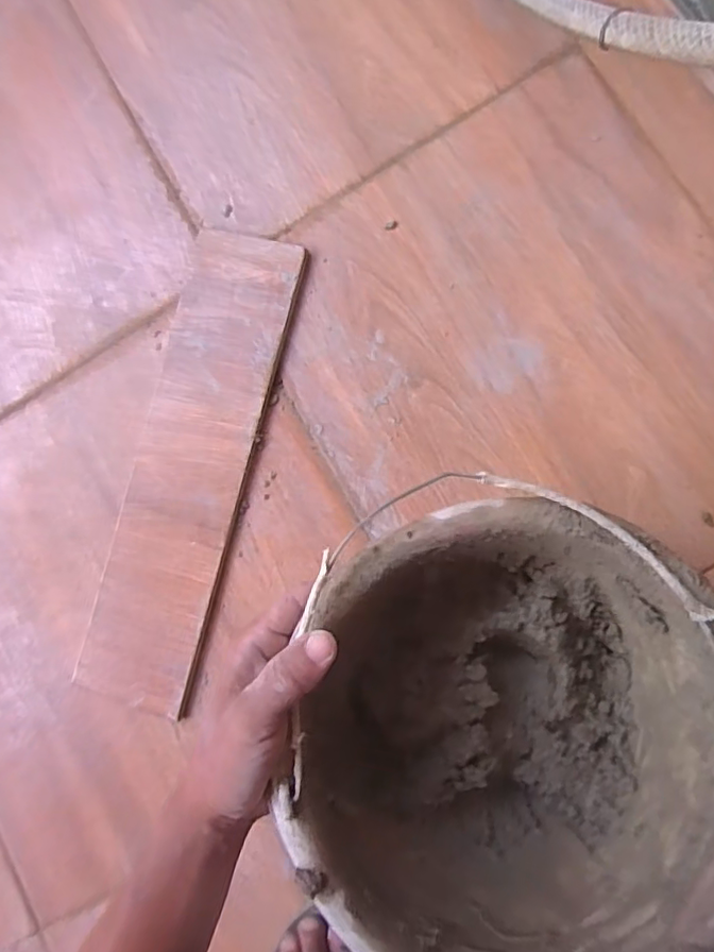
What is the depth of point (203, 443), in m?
0.505
